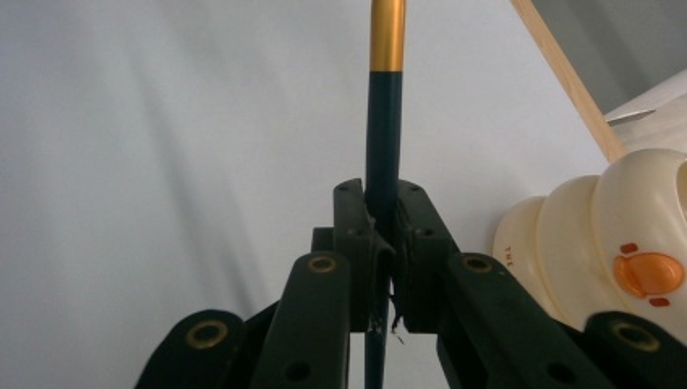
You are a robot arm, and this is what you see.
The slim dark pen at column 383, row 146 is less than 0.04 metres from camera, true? nope
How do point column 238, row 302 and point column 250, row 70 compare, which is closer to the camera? point column 238, row 302
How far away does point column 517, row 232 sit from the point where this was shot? 0.208 metres
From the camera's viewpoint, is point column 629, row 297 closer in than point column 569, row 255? yep
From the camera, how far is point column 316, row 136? 0.208 metres
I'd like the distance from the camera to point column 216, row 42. 0.205 metres
